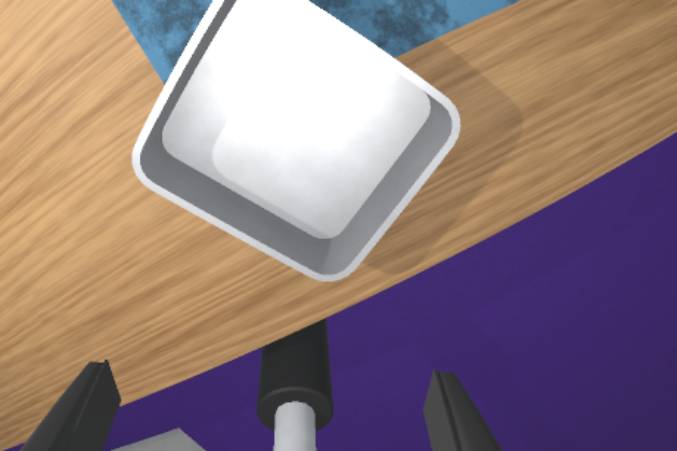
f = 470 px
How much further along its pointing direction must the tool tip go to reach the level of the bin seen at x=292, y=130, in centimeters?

28.4 centimeters

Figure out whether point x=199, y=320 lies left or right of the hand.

Left

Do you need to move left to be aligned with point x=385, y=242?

No

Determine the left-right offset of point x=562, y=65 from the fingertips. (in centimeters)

Right by 23.7 centimeters

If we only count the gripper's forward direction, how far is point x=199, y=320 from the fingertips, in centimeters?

28.5 centimeters

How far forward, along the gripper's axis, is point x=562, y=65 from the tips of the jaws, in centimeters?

29.4 centimeters

